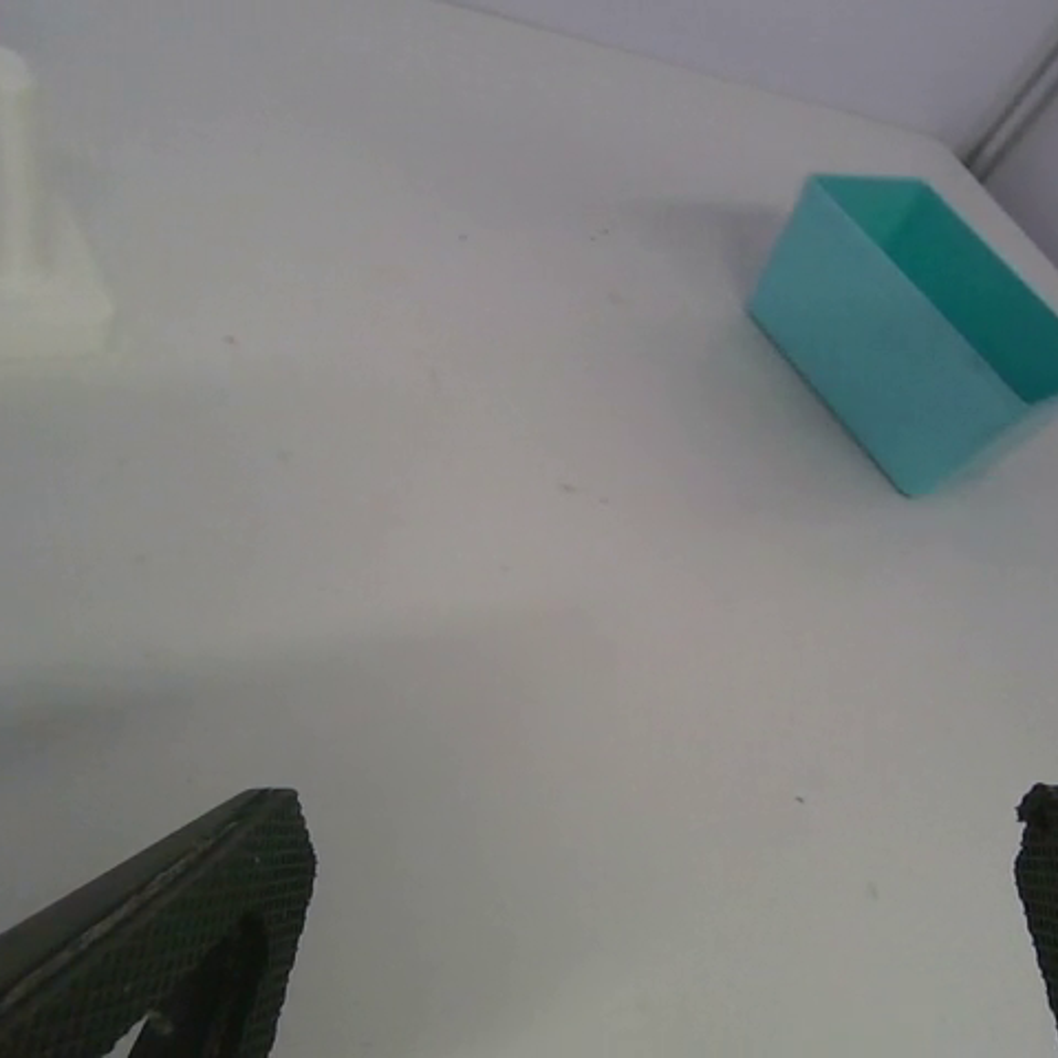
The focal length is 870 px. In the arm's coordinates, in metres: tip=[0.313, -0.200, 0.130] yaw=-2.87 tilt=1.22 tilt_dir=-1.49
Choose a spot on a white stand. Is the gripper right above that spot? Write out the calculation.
White stand: pixel (27, 296)
Going straight down, the gripper lands at: (391, 1055)
Offset right in the image ≈ -0.134 m
Offset up in the image ≈ 0.164 m
Image right, in the arm's axes = (cos(yaw), sin(yaw)) = (cos(-2.87), sin(-2.87)) = (-0.963, -0.268)
Image up, in the arm's axes = (-sin(yaw), cos(yaw)) = (0.268, -0.963)
Move = offset right × image right + offset up × image up = -0.134 × (-0.963, -0.268) + 0.164 × (0.268, -0.963) = (0.173, -0.122) m
Goal = tip + move = (0.313, -0.200) + (0.173, -0.122) = (0.486, -0.322) m
Length of the move = √(0.173² + (-0.122)²) = 0.212 m
Lined up (within 0.02 m)? 0.212 ≥ 0.02, so no
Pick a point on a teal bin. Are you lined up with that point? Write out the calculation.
Teal bin: pixel (913, 331)
Going straight down, the gripper lands at: (391, 1055)
Offset right in the image ≈ 0.150 m
Offset up in the image ≈ 0.262 m
Image right, in the arm's axes = (cos(yaw), sin(yaw)) = (cos(-2.87), sin(-2.87)) = (-0.963, -0.268)
Image up, in the arm's axes = (-sin(yaw), cos(yaw)) = (0.268, -0.963)
Move = offset right × image right + offset up × image up = 0.150 × (-0.963, -0.268) + 0.262 × (0.268, -0.963) = (-0.074, -0.293) m
Goal = tip + move = (0.313, -0.200) + (-0.074, -0.293) = (0.239, -0.493) m
Length of the move = √((-0.074)² + (-0.293)²) = 0.302 m
Lined up (within 0.02 m)? 0.302 ≥ 0.02, so no
